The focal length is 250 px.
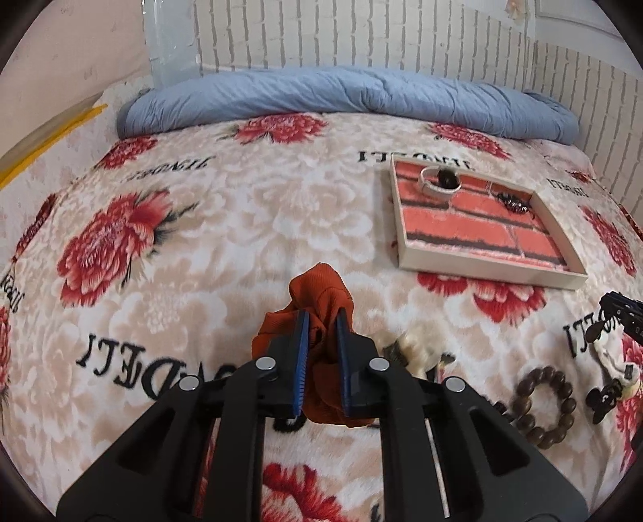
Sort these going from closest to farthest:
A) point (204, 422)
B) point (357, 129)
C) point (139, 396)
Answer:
point (204, 422)
point (139, 396)
point (357, 129)

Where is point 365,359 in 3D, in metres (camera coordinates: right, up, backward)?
(0.015, -0.035, -0.079)

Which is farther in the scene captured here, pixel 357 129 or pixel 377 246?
pixel 357 129

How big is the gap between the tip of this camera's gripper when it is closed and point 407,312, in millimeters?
132

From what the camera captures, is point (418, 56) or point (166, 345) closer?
point (166, 345)

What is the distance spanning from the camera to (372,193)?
1.218ft

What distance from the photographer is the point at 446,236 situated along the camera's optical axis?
0.30 meters

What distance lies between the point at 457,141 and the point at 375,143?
28.4 cm

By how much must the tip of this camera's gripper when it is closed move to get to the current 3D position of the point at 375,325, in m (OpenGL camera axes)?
(0.050, -0.029, -0.089)

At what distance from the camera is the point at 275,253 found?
0.911 feet

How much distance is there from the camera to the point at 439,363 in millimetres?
173

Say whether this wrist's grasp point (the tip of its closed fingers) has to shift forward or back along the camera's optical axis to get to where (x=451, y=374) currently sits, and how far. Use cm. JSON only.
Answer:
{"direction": "forward", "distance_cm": 5.2}

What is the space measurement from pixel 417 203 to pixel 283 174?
22.7 centimetres

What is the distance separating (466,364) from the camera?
0.19 meters

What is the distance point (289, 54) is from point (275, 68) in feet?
0.33

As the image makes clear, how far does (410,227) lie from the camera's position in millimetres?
313

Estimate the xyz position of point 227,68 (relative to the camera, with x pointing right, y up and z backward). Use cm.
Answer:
(-45.1, 90.1, -87.7)

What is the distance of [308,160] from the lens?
0.45m

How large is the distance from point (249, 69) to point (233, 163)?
846 mm

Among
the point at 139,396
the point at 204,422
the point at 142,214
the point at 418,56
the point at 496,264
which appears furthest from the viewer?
the point at 418,56

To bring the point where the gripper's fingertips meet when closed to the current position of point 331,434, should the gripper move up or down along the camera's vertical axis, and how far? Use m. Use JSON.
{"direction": "down", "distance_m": 0.100}

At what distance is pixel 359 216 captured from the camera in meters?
0.33

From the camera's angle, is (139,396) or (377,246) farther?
(377,246)

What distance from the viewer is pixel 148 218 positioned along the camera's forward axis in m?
0.33

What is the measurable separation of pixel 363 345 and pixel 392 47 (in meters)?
1.30

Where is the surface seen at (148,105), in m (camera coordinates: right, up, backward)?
(-0.648, 0.563, -0.631)

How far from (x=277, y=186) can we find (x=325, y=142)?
0.21 meters
